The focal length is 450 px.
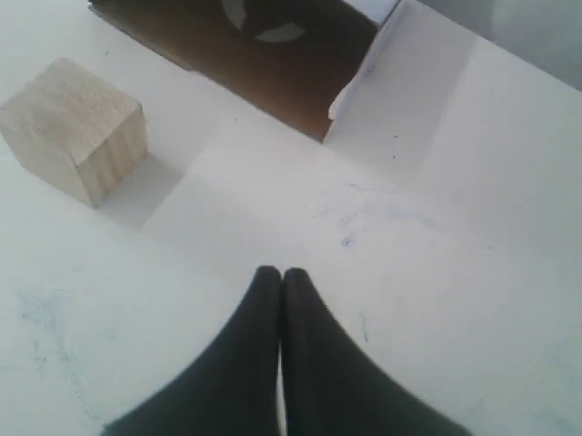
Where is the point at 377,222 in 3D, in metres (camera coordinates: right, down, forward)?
(0.071, 0.019, 0.364)

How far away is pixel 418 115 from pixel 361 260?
169 mm

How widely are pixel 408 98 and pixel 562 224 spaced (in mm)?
179

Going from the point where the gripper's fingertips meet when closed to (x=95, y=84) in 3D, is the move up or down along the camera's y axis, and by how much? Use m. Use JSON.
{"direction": "up", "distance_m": 0.107}

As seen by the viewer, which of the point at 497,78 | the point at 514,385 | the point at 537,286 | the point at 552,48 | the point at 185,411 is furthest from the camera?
the point at 552,48

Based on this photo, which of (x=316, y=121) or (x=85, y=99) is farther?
(x=316, y=121)

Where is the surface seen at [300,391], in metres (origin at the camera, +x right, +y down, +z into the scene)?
(0.002, 0.034, 0.079)

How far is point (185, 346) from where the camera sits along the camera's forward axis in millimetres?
289

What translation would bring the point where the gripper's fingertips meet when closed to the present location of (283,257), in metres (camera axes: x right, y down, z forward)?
(-0.004, 0.011, 0.212)

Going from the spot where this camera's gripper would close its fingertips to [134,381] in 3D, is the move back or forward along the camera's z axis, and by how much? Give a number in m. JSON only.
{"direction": "forward", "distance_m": 0.153}

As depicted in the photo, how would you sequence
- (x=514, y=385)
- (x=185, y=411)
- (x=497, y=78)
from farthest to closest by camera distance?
(x=497, y=78), (x=514, y=385), (x=185, y=411)

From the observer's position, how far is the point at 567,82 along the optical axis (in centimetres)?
55.3

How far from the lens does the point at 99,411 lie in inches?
10.34

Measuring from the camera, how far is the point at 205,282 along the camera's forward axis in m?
0.31

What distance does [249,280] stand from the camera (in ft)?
1.05

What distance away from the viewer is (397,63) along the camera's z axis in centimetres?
46.2

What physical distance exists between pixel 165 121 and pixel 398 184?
20.3cm

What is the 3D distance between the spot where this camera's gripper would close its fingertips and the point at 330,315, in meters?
0.02

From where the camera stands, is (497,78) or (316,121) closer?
(316,121)

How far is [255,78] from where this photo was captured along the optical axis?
1.339 ft

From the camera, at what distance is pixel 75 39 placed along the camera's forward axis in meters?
0.39

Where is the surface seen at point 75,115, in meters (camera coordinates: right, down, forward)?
(-0.134, -0.052, 0.283)

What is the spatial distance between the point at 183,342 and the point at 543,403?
25.3 centimetres

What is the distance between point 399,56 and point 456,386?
0.32 m

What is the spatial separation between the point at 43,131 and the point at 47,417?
0.17m

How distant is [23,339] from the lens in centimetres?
27.3

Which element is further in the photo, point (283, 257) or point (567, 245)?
point (567, 245)
